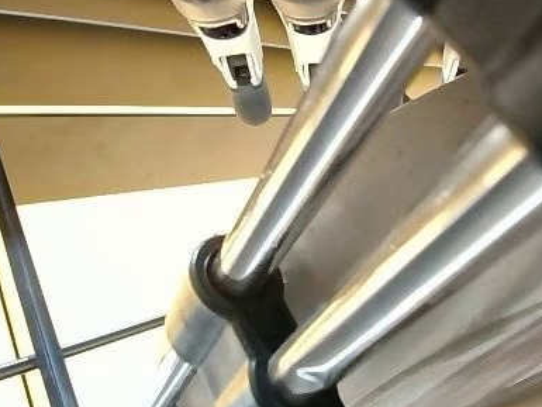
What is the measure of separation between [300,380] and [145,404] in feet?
0.260

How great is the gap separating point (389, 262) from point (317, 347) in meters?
0.024

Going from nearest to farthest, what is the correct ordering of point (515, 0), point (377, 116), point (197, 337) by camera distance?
point (515, 0) → point (377, 116) → point (197, 337)

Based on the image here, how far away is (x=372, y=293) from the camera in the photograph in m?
0.073

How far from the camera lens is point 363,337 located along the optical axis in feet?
0.254

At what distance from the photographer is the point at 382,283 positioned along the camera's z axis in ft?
0.235

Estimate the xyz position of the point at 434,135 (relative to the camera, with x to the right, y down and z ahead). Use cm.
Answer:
(4.1, -1.7, 10.7)

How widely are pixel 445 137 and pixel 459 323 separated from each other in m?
0.051

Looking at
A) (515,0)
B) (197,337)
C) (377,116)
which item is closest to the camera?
(515,0)

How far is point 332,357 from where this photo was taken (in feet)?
0.268

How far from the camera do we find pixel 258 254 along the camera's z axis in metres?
0.094

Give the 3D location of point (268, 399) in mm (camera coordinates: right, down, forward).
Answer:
(0, 40, 89)

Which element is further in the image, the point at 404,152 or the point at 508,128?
the point at 404,152

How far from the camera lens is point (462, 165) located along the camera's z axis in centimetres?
6.0

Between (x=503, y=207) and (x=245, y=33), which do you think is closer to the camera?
(x=503, y=207)

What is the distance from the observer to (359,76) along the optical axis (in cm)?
6.7

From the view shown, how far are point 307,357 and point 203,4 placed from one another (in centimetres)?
8.1

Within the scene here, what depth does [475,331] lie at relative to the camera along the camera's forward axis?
11.5 centimetres

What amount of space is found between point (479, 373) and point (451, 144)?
0.073 meters

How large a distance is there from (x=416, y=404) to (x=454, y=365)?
0.022 metres

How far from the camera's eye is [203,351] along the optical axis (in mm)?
108

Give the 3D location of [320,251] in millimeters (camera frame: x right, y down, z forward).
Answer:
(13, 12, 113)
